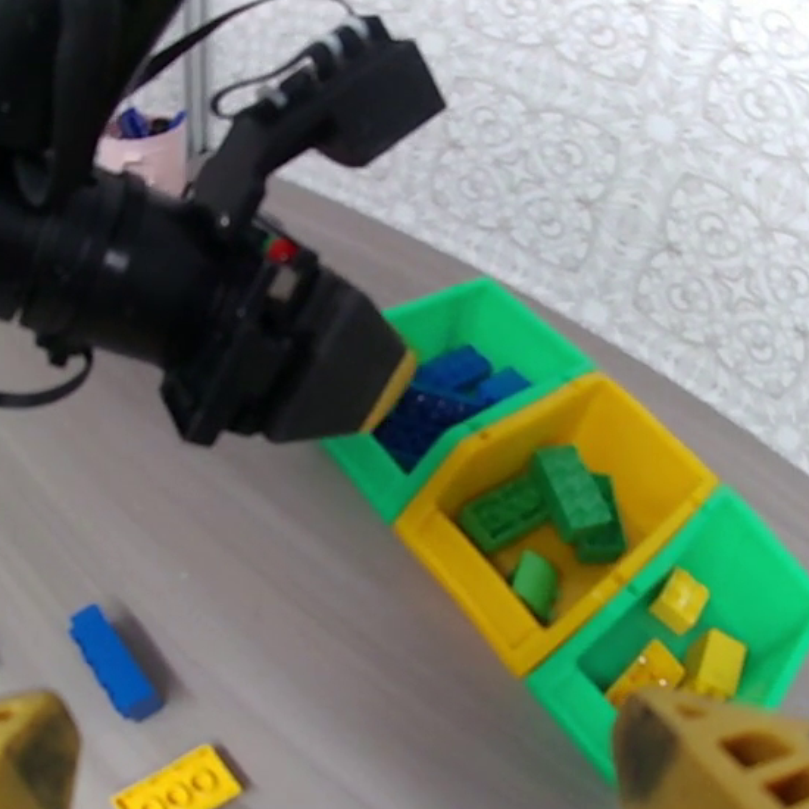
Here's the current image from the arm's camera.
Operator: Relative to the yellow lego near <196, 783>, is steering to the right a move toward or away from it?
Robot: away from
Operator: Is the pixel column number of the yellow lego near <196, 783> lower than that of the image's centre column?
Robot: yes
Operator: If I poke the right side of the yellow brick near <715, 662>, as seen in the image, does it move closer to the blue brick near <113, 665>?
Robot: yes
